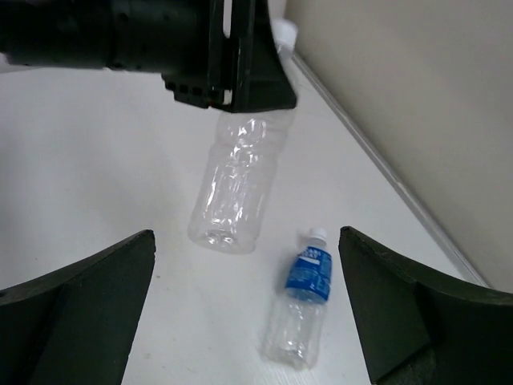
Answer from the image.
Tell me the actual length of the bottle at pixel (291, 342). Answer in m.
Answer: Approximately 0.209 meters.
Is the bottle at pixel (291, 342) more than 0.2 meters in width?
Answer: No.
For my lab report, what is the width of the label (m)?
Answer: Approximately 0.058 meters.
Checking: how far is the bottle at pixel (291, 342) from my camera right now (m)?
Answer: Approximately 0.462 meters.
